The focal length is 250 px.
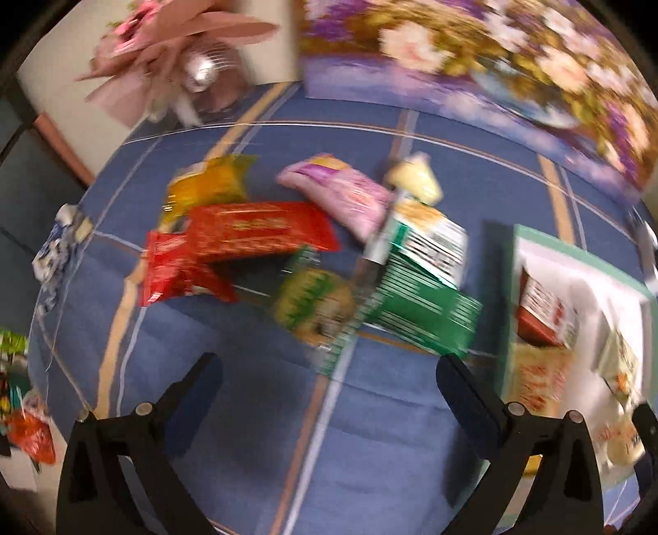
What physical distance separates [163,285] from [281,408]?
125 mm

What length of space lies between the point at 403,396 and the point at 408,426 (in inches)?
0.89

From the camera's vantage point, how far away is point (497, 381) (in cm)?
14.1

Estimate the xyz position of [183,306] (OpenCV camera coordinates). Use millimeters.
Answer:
(-131, 22, 202)

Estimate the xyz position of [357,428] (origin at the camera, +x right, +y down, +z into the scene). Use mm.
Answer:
(20, 100, 151)

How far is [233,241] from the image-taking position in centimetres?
17.1

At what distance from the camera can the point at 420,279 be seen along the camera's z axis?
15.8 centimetres

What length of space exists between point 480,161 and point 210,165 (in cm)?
29.1

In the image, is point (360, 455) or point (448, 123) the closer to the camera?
point (360, 455)

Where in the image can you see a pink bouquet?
(165,54)

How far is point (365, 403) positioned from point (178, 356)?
159mm

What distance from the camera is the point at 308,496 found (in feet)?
0.44

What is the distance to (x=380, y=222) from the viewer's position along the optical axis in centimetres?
17.7

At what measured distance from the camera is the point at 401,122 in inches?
10.38

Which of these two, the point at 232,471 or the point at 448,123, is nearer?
the point at 232,471

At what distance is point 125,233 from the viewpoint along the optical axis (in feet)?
0.84

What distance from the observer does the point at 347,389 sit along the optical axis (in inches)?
6.41

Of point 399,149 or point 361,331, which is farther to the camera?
point 399,149
